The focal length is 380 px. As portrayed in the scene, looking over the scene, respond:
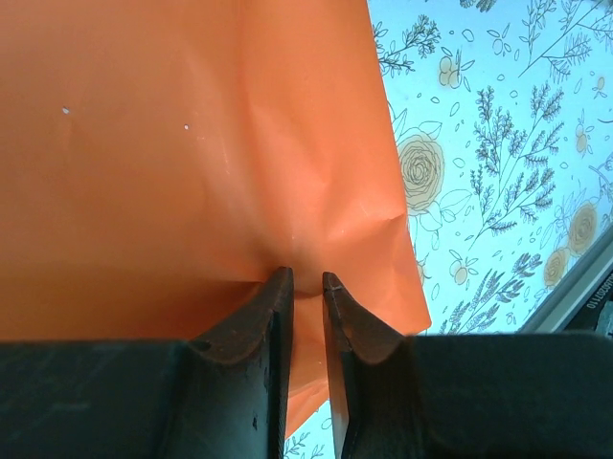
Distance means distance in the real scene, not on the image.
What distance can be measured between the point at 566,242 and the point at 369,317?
25.0 cm

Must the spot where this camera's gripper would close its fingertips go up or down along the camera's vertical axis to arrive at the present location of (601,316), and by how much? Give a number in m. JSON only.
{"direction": "down", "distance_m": 0.050}

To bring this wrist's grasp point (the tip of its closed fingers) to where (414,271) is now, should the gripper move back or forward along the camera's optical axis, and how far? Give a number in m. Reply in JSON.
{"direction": "forward", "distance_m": 0.033}

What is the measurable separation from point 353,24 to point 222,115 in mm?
66

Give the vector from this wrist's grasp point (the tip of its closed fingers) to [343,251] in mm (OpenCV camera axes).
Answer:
(15, -10, 4)

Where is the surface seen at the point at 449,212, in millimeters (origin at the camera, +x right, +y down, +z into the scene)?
(80, -9, 203)

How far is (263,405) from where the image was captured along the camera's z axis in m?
0.067

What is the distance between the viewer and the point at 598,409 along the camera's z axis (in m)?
0.029

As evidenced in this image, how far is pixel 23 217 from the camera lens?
10.3cm

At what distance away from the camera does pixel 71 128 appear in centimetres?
10.5

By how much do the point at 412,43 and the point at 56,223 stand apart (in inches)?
6.29

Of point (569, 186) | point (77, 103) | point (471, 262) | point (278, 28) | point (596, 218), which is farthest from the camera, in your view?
point (596, 218)

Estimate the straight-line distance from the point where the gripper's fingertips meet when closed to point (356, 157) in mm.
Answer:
53

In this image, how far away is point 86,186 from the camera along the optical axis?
0.108m

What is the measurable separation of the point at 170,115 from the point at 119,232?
0.129ft

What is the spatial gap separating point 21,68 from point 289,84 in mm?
79

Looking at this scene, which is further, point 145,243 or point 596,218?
point 596,218

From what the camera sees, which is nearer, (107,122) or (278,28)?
(107,122)

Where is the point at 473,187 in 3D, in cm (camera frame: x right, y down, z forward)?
(9.6, -2.4, 20.9)

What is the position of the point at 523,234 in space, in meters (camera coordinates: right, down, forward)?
(0.143, 0.003, 0.242)

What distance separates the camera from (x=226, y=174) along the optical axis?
0.412 feet

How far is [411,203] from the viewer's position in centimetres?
18.7

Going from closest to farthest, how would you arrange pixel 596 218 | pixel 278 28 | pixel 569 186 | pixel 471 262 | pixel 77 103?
pixel 77 103
pixel 278 28
pixel 471 262
pixel 569 186
pixel 596 218

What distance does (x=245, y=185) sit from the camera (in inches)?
5.09

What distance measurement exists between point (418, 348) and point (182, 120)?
0.107 metres

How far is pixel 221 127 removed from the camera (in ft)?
0.405

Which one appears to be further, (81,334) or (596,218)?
(596,218)
